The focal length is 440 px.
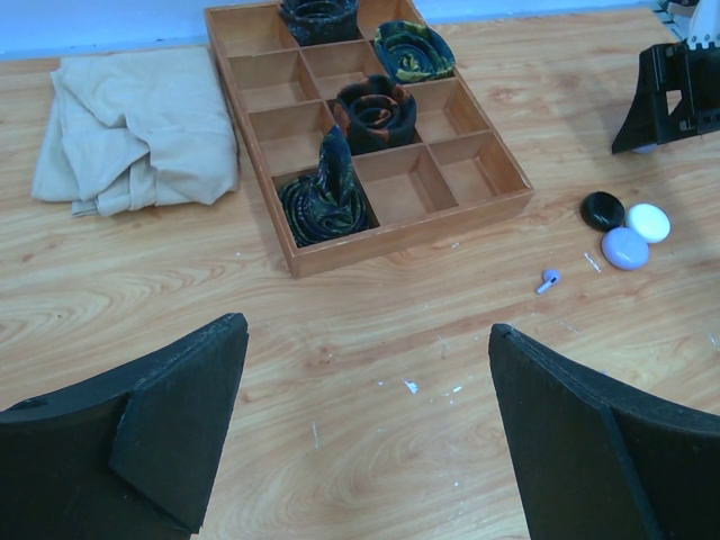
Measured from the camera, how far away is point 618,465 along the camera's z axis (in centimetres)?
7.1

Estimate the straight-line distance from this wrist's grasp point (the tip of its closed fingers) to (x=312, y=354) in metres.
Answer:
0.26

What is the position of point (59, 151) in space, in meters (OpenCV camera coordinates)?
(-0.299, -0.119, 0.421)

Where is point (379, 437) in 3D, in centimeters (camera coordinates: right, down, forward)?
(1.1, 13.8, 37.0)

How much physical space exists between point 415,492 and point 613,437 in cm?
32.0

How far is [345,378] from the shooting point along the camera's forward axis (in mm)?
388

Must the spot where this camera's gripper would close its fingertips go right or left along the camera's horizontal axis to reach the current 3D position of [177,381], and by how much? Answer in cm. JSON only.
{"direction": "left", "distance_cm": 4.1}

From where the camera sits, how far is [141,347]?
1.233 feet

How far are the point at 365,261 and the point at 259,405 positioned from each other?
0.17 metres

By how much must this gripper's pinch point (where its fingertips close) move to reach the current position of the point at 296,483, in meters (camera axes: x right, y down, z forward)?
(-0.055, 0.147, 0.197)

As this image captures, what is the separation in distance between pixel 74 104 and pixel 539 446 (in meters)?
0.54

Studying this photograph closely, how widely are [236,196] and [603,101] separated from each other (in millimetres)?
515

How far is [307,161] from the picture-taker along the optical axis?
48.2 cm

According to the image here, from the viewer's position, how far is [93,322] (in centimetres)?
38.0

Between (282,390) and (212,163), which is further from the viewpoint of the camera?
(212,163)

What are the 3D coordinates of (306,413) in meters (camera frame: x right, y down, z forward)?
(-0.051, 0.118, 0.370)

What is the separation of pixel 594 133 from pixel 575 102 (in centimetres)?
5.6

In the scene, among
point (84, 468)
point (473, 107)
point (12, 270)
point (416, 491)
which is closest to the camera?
point (84, 468)

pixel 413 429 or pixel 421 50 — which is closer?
pixel 413 429

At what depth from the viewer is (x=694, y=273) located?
494 mm

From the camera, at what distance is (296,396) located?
0.38 m

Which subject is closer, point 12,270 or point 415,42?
point 12,270

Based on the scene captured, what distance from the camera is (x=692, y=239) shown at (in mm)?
516

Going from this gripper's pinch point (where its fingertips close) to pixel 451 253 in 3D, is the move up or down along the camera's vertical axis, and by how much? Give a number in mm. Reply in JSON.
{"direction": "up", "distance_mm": 40}

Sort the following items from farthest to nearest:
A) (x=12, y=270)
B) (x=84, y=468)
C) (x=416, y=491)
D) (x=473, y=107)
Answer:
(x=473, y=107)
(x=12, y=270)
(x=416, y=491)
(x=84, y=468)

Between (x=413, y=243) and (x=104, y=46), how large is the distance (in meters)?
0.46

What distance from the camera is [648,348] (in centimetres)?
44.3
